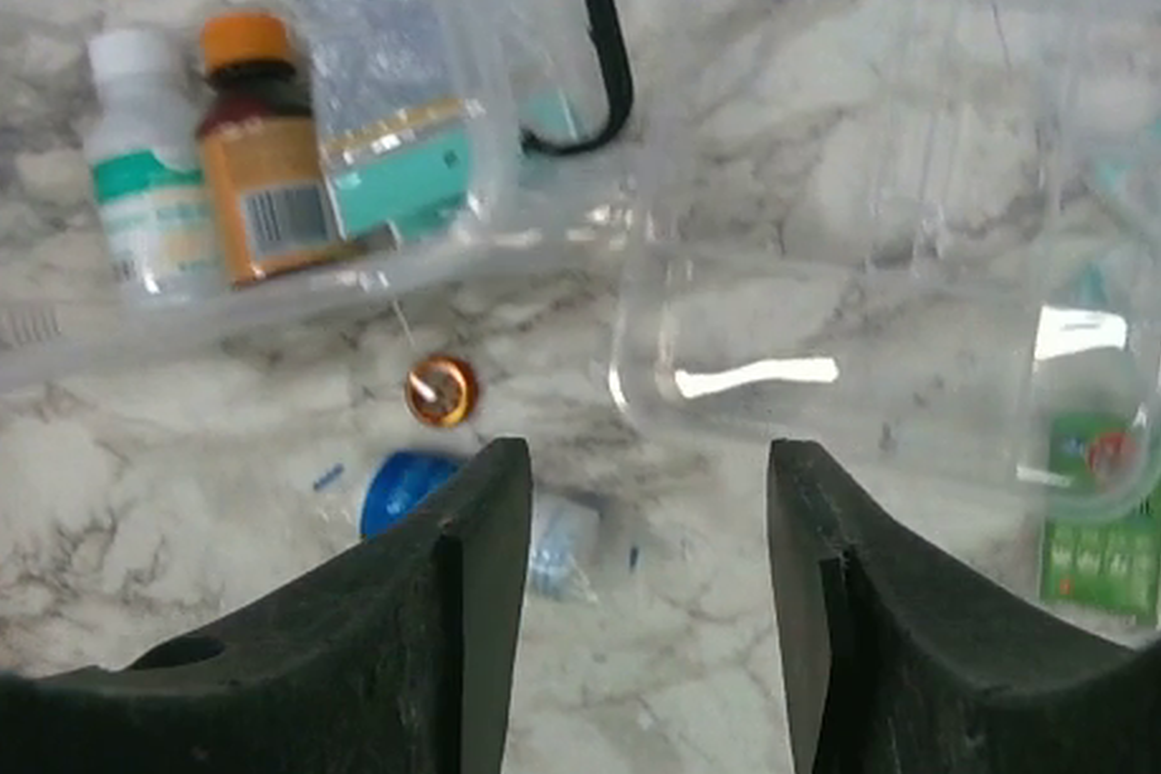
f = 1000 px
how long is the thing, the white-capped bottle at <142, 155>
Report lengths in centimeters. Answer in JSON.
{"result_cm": 10}

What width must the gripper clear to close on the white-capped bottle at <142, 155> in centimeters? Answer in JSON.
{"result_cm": 3}

